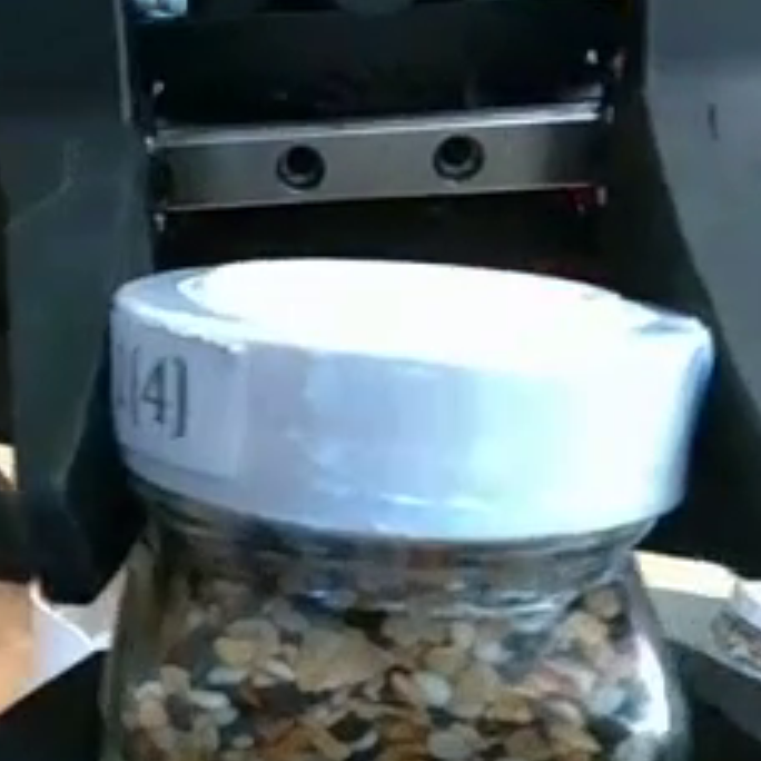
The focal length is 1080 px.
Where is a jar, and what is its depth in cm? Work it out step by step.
Location: (392, 672)
Endpoints: (105, 678), (682, 693)
Size in pixels = sqrt((682 - 105)^2 + (693 - 678)^2) = 577 px
True size: about 4.1 cm
Depth = focal length * true size / size in pixels = 1080 * 4.1 / 577 = 7.7 cm
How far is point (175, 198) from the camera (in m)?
0.139
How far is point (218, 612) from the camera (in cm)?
7.6
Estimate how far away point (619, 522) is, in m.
0.073
